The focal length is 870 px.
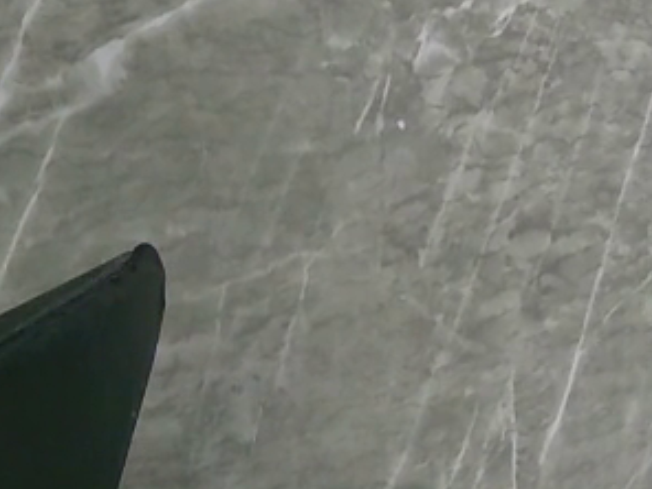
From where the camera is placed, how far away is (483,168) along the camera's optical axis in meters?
0.380

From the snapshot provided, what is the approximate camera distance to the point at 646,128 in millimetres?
438

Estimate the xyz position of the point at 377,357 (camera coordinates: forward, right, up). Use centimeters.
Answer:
(35.5, 2.2, -4.6)

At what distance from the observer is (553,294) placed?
0.405 meters

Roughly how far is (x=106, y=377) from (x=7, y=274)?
164mm

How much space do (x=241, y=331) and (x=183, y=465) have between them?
0.163ft

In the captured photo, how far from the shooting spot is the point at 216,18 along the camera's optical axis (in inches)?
12.31

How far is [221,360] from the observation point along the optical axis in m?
0.320

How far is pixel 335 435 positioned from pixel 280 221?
0.087 metres

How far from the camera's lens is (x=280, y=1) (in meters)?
0.326

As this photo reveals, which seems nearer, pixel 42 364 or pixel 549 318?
pixel 42 364

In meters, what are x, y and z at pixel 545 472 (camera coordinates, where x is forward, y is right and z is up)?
(0.406, 0.104, -0.108)

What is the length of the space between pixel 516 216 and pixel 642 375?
0.123 meters

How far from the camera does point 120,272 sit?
14.1 centimetres

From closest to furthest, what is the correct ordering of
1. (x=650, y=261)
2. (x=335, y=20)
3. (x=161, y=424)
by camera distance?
(x=161, y=424) < (x=335, y=20) < (x=650, y=261)

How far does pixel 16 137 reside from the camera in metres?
0.282

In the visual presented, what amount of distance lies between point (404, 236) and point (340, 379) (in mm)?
63

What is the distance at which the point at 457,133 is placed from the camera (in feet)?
1.217

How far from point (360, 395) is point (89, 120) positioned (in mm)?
149

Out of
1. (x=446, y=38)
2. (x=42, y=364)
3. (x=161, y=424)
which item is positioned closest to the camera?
(x=42, y=364)

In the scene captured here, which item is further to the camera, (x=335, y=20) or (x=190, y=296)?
(x=335, y=20)

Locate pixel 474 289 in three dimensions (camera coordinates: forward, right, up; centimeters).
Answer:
(38.0, 6.6, -2.0)

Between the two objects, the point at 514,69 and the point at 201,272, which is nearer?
the point at 201,272
